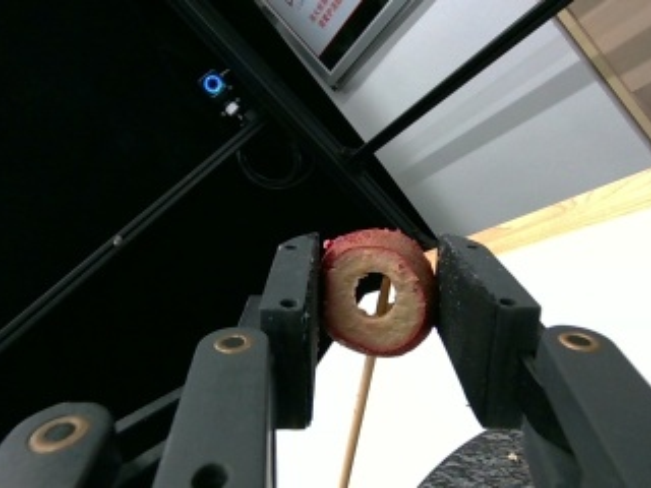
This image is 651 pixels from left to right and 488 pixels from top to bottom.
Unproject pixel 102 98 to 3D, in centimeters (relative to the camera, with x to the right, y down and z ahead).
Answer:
(-68.2, -44.7, 137.3)

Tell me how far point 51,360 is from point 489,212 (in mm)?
1480

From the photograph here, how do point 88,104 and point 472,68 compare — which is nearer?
point 472,68

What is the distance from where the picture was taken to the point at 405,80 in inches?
59.97

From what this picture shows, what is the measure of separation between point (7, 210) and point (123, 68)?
1.849 feet

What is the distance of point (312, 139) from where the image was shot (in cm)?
150.6

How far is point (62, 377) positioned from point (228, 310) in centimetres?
46.9

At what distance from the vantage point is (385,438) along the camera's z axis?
0.366 m

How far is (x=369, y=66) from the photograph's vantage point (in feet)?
5.158

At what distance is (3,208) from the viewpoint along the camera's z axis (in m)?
1.182

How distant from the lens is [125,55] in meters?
1.434

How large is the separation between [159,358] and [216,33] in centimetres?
101.4

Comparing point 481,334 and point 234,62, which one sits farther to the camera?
point 234,62

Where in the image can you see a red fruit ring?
(379, 293)

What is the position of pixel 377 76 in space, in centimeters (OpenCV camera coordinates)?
(18.8, -60.3, 158.0)

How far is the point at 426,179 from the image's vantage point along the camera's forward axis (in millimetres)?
1739

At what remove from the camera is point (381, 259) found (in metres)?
0.083

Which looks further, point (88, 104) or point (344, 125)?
point (344, 125)

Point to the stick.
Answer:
(361,405)
